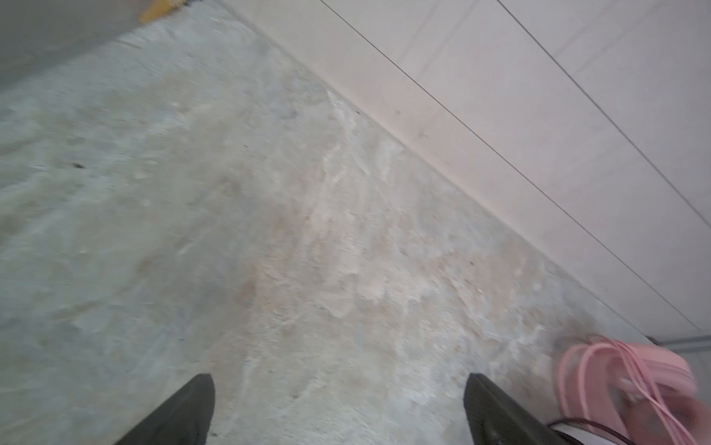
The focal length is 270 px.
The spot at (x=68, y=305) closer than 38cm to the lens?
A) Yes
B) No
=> A)
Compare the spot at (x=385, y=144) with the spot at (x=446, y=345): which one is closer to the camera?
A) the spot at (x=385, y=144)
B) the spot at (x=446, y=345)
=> B)
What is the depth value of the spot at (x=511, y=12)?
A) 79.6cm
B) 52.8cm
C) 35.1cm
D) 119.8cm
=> C)
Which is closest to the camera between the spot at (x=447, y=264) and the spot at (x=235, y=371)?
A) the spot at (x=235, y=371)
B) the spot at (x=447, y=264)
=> A)
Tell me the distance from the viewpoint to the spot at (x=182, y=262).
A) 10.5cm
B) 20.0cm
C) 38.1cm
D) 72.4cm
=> B)
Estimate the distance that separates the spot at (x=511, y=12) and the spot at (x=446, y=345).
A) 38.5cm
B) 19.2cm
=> A)
